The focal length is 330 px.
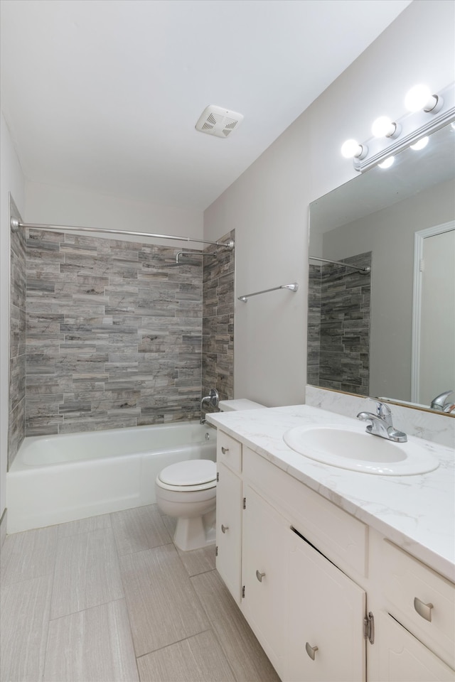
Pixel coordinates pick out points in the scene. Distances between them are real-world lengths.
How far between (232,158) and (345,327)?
155 centimetres

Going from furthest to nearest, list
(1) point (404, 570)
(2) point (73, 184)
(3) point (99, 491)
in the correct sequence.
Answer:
(2) point (73, 184), (3) point (99, 491), (1) point (404, 570)

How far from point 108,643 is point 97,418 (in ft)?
6.36

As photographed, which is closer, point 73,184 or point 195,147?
point 195,147

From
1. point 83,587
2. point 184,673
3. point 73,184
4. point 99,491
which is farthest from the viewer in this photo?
point 73,184

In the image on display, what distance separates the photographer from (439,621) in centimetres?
57

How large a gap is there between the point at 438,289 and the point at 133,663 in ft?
5.78

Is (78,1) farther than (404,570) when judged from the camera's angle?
Yes

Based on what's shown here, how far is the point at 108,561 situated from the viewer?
5.98 ft

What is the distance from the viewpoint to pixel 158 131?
6.81 ft

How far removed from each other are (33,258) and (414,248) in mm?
2846

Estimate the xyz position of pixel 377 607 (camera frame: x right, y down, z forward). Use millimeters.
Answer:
(318, 563, 705)

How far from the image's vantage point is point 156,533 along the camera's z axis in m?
2.09

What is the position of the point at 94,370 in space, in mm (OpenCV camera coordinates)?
(-1207, 268, 3035)

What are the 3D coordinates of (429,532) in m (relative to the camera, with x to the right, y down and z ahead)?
(0.38, 0.36, 0.62)

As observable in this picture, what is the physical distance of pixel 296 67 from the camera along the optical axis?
62.2 inches

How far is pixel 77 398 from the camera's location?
2.97 meters

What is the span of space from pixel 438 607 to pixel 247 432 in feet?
2.54

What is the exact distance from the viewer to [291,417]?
1.55 metres

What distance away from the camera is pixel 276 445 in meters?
1.14

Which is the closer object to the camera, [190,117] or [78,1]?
[78,1]

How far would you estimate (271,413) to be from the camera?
63.8 inches

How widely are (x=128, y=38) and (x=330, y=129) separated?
101 cm
